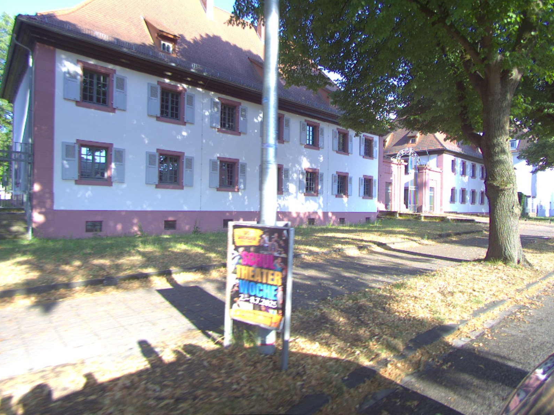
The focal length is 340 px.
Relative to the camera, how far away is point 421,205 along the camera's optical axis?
109 feet

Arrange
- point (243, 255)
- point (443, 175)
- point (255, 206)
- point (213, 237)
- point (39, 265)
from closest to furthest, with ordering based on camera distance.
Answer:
1. point (39, 265)
2. point (243, 255)
3. point (213, 237)
4. point (255, 206)
5. point (443, 175)

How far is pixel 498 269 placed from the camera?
287 inches

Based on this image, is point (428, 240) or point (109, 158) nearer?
point (428, 240)

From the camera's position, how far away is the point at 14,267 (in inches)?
228

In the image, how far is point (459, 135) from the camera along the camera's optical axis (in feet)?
30.3

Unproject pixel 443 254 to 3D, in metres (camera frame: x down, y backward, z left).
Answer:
(1.24, -9.64, -4.55)

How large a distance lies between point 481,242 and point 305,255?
791cm

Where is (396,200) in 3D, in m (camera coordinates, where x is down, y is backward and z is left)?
(-0.55, -29.61, -10.16)

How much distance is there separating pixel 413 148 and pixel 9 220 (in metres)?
30.5

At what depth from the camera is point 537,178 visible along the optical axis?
6342 centimetres

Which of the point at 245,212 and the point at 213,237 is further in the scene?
the point at 245,212

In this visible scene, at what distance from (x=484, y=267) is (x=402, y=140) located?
34594 millimetres

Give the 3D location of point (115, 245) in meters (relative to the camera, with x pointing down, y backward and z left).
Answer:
(0.92, -8.54, 4.10)

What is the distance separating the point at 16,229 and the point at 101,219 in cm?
288

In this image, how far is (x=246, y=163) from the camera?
18296 millimetres

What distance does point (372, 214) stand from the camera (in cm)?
2658

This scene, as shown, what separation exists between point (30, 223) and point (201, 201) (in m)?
7.21

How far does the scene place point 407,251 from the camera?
996cm

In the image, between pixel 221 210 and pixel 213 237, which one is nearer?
pixel 213 237

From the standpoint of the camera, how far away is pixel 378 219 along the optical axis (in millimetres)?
22561

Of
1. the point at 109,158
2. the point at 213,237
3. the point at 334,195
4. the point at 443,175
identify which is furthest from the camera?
the point at 443,175

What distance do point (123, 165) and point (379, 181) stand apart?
64.0 feet
